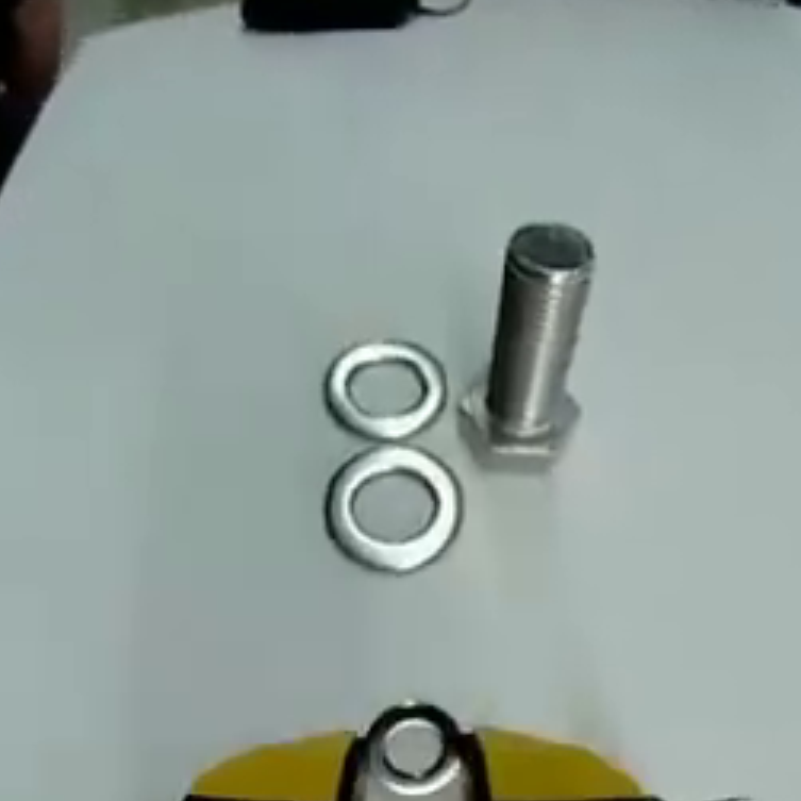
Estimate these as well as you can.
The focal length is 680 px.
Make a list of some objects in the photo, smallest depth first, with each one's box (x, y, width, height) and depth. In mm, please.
- silver metal washer: [377, 712, 83, 86], 140 mm
- large silver bolt: [460, 223, 134, 246], 169 mm
- silver metal washer: [326, 447, 137, 127], 183 mm
- silver metal washer: [326, 341, 121, 103], 191 mm

